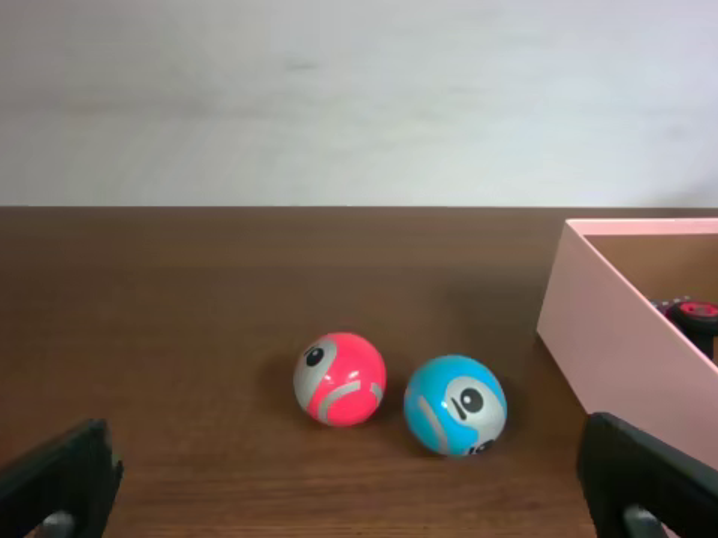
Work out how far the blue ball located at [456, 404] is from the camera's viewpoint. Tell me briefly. 10.5 in.
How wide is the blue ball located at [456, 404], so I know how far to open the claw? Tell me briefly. roughly 2.3 in
